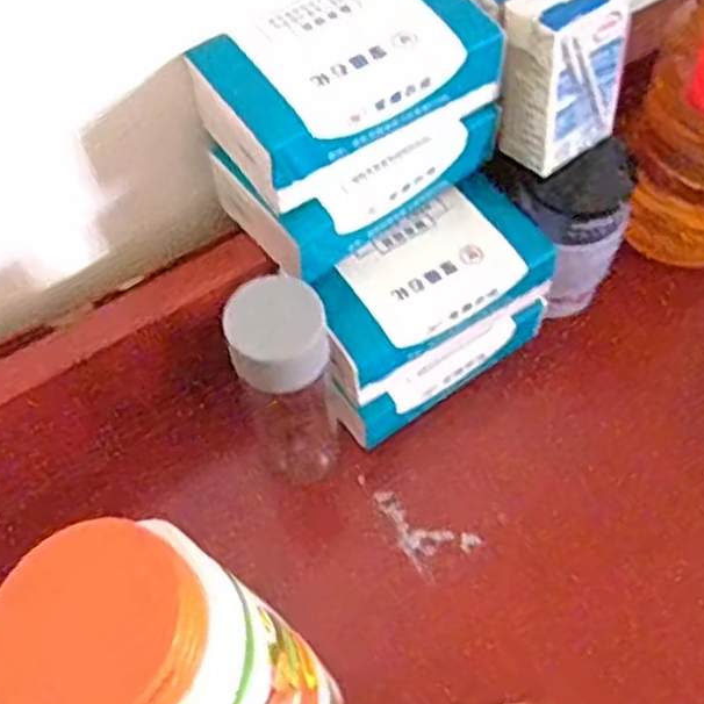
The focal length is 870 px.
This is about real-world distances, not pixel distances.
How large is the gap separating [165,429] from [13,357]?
10.4 centimetres

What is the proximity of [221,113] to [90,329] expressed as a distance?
0.17m

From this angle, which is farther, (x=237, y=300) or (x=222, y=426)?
(x=222, y=426)

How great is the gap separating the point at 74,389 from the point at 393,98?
0.27 m

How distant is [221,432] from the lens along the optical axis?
1.917 feet

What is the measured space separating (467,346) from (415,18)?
21.4 centimetres

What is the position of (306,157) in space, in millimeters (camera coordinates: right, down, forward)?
(-24, -102, 464)

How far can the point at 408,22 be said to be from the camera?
1.586ft

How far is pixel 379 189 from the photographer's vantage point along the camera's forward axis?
0.52 m

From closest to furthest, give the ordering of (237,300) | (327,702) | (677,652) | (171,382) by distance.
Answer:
(327,702)
(237,300)
(171,382)
(677,652)

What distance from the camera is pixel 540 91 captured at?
0.51m

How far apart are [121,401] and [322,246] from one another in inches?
6.68

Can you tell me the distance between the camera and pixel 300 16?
489 mm

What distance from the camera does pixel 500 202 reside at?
57.4 cm

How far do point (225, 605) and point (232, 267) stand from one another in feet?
0.88

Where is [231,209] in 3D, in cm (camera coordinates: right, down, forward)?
(-7.5, -8.9, 55.0)

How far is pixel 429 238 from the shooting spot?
0.56 meters

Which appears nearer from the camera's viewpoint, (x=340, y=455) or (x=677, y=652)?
(x=340, y=455)

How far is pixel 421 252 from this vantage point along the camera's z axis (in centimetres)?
55.4

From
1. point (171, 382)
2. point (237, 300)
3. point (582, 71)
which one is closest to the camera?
point (237, 300)

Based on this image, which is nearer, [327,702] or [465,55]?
[327,702]

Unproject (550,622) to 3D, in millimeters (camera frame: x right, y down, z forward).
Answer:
(192, 262, 841)

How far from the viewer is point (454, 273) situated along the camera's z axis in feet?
1.79
